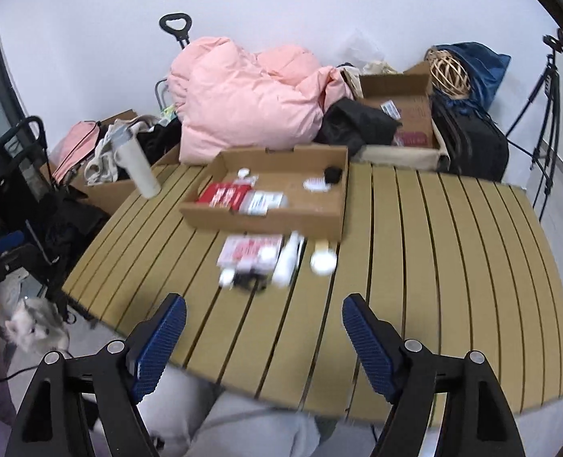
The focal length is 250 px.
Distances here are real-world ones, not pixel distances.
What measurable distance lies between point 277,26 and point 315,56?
203 mm

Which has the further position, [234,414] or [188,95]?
[188,95]

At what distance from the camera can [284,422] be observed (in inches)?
9.77

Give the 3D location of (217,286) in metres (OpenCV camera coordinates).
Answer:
(-0.104, 0.096, 0.390)

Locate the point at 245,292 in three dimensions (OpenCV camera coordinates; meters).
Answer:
(-0.056, 0.101, 0.377)

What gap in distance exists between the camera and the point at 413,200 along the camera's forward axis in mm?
454

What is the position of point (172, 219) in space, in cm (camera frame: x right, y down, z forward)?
(-25.4, -2.1, 53.8)

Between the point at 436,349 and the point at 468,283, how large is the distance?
0.128 meters

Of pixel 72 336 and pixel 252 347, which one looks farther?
pixel 72 336

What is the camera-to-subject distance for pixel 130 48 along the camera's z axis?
85.0 centimetres

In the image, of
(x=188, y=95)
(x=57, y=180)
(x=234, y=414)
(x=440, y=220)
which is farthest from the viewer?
(x=57, y=180)

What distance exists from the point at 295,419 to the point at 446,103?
92.2 cm

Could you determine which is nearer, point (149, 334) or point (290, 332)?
point (149, 334)

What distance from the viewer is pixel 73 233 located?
0.677 meters

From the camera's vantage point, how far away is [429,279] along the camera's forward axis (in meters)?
0.333

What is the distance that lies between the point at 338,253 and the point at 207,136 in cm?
44.4

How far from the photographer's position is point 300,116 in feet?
1.787

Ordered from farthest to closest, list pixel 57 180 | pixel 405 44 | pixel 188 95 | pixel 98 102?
1. pixel 98 102
2. pixel 57 180
3. pixel 405 44
4. pixel 188 95

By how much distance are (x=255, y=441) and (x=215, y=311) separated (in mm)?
206

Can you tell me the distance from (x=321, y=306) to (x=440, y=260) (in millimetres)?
217

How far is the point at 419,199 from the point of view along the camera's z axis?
452mm

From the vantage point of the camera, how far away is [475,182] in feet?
1.502

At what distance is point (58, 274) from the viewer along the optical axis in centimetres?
68.9
